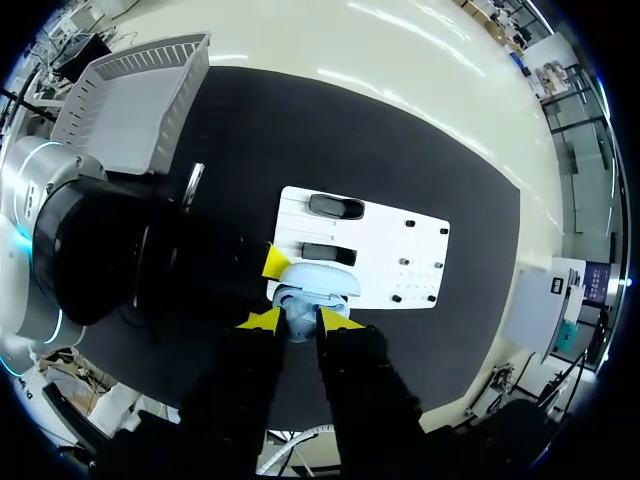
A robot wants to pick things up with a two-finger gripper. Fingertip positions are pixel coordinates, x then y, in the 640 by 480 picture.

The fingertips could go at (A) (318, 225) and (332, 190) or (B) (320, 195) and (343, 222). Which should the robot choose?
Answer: A

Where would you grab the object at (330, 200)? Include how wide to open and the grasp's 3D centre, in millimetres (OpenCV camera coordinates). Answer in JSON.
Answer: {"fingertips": [[329, 226], [334, 191]], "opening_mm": 47, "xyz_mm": [32, -33, 279]}

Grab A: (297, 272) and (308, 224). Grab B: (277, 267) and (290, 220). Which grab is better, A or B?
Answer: A

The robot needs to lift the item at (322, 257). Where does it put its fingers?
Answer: [[322, 267], [326, 236]]

